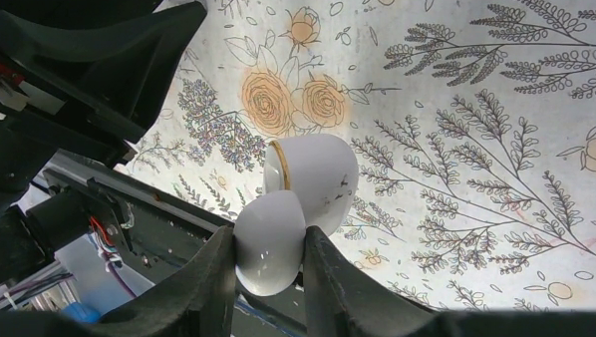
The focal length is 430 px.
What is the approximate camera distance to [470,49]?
0.559ft

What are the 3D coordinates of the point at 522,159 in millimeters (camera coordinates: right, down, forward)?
(90, -4, 177)

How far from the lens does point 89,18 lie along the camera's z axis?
0.703 feet

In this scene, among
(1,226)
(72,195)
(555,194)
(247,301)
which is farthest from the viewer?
(72,195)

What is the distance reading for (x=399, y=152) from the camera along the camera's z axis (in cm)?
21.2

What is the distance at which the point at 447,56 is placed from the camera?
177 mm

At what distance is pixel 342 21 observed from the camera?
7.84 inches

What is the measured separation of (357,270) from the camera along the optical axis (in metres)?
0.100

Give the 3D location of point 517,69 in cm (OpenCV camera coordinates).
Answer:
(8.1, -3.6, 16.4)

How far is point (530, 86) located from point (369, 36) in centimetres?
6.8

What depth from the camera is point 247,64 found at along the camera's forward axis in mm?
249

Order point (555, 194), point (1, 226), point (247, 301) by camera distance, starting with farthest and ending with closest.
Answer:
point (1, 226) > point (247, 301) > point (555, 194)

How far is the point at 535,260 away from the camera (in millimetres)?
194

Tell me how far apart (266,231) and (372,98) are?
0.107m

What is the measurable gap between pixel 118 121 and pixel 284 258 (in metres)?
0.132

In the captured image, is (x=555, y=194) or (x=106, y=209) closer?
(x=555, y=194)

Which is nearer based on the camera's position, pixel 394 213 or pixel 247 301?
pixel 394 213

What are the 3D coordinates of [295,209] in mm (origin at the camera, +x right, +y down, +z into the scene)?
(-1, 12, 128)

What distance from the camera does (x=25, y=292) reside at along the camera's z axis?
2.493 feet

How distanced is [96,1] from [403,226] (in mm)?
196

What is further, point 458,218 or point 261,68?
point 261,68

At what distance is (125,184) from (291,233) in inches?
14.40

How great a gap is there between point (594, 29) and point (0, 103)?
8.11 inches
